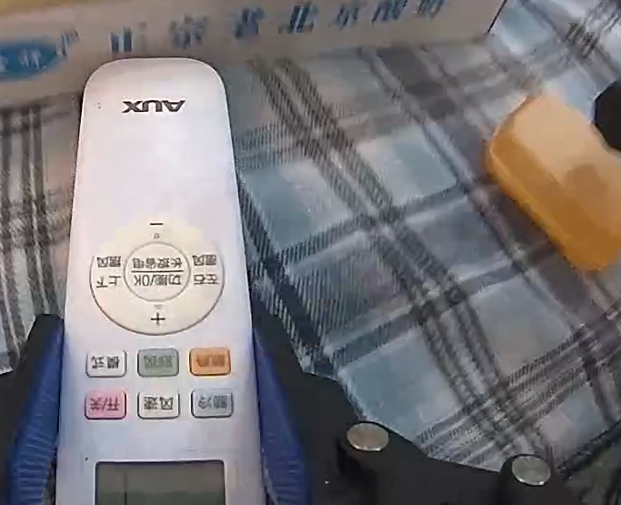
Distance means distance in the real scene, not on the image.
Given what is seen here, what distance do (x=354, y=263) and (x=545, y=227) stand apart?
71mm

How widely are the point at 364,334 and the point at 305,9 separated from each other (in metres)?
0.10

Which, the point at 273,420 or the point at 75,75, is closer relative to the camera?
the point at 273,420

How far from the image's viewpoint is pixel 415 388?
0.14 meters

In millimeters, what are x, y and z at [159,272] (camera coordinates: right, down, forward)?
(-33, 5, 119)

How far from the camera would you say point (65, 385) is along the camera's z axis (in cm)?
10.3

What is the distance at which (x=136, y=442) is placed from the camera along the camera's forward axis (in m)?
0.10

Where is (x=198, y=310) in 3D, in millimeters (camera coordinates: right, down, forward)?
(-23, 12, 116)

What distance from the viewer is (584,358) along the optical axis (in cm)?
16.0

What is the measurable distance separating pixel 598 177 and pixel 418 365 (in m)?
0.09

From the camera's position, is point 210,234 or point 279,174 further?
point 279,174

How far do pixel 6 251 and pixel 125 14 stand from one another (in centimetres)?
7.5

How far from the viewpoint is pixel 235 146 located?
6.61 inches

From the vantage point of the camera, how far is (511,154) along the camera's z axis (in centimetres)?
17.5

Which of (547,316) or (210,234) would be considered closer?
(210,234)

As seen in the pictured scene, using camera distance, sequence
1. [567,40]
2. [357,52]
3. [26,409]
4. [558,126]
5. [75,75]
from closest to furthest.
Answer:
[26,409], [75,75], [558,126], [357,52], [567,40]

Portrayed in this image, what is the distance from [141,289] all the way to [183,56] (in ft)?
0.28

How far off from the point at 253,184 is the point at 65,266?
5.9cm

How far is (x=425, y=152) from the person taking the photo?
185 mm

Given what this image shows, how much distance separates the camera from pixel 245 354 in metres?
0.12

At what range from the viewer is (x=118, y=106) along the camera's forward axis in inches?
5.59

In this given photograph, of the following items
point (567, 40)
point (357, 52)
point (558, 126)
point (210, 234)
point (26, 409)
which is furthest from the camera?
point (567, 40)

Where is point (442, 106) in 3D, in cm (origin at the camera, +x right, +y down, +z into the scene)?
(5.1, -5.2, 19.9)
